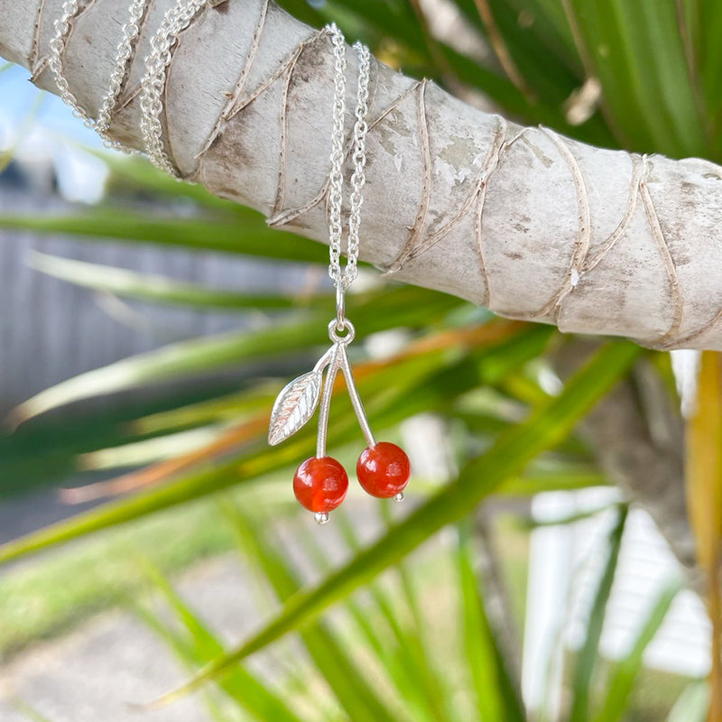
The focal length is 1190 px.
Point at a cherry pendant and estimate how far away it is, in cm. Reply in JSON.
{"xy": [320, 485], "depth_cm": 13.7}
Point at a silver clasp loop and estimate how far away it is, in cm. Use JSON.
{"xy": [340, 305], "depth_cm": 13.6}
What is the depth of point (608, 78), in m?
0.157
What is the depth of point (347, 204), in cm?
11.5
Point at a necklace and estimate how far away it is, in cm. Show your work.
Location: (341, 332)
Opposite edges: (146, 0), (395, 498)
Size in pixels = √((395 - 146)² + (498 - 0)²) = 557 px
Actual size ≈ 6.3 cm
Depth = focal length × actual size / size in pixels = 1190 × 6.3 / 557 = 13.5 cm
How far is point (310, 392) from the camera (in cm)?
13.8
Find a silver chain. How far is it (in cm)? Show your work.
Location: (156, 111)
Opposite edges: (56, 24), (362, 184)
Size in pixels = √((362 - 56)² + (184 - 24)²) = 345 px
Actual size ≈ 3.3 cm
Depth = focal length × actual size / size in pixels = 1190 × 3.3 / 345 = 11.4 cm
